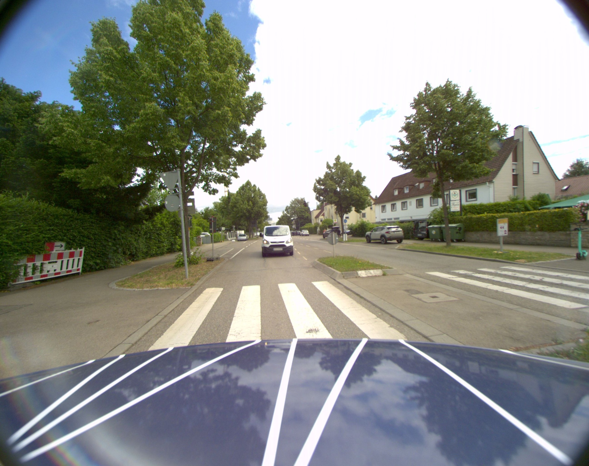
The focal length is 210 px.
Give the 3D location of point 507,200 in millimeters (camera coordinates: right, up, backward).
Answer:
(20526, 3336, -20058)

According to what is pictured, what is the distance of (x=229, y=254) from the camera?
15802mm

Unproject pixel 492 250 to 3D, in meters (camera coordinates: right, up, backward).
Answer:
(10.46, -0.82, -11.01)

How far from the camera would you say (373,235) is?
20.1m

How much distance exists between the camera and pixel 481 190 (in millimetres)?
24414

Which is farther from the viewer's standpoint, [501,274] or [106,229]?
[106,229]

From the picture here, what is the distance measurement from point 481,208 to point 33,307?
2711cm

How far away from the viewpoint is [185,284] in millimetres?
6628

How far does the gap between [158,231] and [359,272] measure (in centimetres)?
1338

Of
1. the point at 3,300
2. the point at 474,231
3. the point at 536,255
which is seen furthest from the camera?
the point at 474,231

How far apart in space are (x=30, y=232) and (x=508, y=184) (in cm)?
3738

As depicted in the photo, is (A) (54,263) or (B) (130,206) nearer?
(A) (54,263)

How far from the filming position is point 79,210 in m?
8.58

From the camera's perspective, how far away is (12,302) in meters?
5.35

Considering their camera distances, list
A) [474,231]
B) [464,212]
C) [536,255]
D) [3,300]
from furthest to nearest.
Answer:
[464,212]
[474,231]
[536,255]
[3,300]

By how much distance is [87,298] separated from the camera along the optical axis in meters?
5.51

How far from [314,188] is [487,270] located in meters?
21.6

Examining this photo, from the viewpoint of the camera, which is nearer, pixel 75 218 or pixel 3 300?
pixel 3 300

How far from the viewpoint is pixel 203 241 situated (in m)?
30.2

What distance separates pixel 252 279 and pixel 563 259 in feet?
40.4

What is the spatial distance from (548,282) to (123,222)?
54.2 feet

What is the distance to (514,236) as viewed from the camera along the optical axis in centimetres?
1304

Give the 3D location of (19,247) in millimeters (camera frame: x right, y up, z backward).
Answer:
(-8117, -354, -6088)
